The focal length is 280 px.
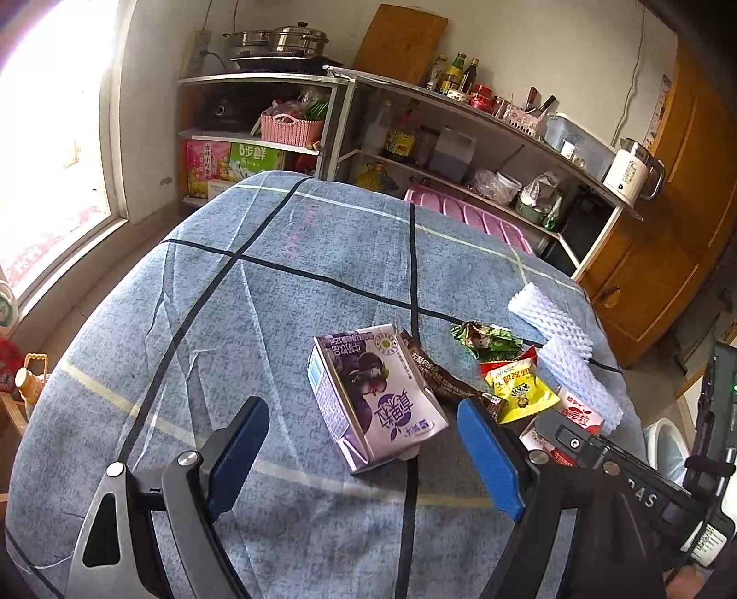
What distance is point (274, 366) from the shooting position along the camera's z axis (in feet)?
0.556

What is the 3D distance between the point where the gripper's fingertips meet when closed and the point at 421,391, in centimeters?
3.4

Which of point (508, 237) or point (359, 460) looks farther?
point (508, 237)

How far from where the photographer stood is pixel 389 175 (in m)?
1.139

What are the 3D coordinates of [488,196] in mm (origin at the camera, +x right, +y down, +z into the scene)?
(513, -522, 1019)

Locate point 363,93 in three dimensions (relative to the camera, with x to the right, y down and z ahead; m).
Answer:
(-0.008, -0.850, 0.798)

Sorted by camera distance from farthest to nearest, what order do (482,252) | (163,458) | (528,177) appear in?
(528,177) → (482,252) → (163,458)

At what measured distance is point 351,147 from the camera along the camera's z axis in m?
0.944

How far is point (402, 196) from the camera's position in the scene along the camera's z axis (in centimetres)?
110.9

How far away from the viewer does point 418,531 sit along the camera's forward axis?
122mm

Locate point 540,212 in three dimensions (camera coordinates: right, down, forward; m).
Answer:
(0.753, -0.472, 0.986)

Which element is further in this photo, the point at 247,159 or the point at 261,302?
the point at 247,159

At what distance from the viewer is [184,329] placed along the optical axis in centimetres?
16.4

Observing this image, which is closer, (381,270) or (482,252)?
(381,270)

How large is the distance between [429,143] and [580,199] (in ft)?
2.498

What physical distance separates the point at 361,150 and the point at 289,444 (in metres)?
1.175

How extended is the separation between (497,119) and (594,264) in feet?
2.555

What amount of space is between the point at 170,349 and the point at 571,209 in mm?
1483

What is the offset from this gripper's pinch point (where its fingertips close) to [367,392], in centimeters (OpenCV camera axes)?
(0.1, 0.0, 0.6)

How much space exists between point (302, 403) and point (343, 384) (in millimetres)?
40

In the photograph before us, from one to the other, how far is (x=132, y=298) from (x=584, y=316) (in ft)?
1.753

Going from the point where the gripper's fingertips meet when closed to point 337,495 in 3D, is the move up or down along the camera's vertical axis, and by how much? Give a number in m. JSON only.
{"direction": "down", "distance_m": 0.057}

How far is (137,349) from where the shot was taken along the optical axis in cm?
14.3

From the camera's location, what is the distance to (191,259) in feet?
0.686

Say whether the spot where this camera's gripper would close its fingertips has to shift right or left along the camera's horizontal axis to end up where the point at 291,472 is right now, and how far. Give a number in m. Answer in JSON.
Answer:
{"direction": "left", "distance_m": 0.039}

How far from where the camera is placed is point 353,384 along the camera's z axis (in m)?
0.137

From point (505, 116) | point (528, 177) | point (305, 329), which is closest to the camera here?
point (305, 329)
